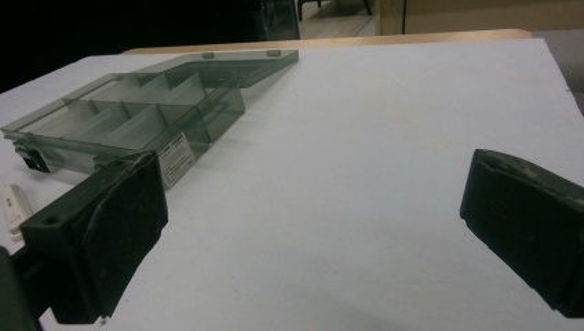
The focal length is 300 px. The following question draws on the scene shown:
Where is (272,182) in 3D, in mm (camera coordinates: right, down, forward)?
(-14, 13, 216)

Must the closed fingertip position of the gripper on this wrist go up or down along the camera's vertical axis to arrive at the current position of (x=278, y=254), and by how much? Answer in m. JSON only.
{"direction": "down", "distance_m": 0.043}

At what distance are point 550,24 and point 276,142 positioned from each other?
53.69 inches

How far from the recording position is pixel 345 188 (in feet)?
0.65

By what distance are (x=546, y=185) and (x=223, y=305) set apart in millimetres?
139

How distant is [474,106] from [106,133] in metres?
0.32

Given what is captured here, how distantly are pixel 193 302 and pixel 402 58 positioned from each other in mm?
322

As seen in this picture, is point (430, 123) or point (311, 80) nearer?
point (430, 123)

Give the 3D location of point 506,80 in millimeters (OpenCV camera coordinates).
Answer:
(188, -74, 260)

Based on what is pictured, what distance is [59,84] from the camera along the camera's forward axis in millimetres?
536

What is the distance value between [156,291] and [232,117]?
172 mm

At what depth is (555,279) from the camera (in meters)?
0.06

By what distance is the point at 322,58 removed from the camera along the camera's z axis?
1.274ft

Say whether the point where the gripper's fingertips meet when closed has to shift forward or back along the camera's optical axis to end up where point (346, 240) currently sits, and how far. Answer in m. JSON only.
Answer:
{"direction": "forward", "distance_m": 0.053}

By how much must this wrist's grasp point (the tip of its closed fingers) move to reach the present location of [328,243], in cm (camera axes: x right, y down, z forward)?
(1.2, 3.7, 5.4)

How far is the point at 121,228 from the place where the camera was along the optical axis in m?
0.07

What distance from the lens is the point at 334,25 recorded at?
8.676 ft

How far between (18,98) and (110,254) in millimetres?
634

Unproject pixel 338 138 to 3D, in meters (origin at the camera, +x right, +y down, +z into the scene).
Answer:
(0.038, -0.022, 0.244)

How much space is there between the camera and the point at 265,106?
1.027 feet

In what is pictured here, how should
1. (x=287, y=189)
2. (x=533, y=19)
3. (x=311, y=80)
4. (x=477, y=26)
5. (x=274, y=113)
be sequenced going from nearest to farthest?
(x=287, y=189) → (x=274, y=113) → (x=311, y=80) → (x=533, y=19) → (x=477, y=26)

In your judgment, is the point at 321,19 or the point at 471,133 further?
the point at 321,19

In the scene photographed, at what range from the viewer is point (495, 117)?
223mm

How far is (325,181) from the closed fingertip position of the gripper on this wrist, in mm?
95

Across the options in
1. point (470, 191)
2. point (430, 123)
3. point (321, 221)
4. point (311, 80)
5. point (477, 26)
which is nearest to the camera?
point (470, 191)

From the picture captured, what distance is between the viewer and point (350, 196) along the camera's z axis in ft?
0.63

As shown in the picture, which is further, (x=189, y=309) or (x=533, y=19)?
(x=533, y=19)
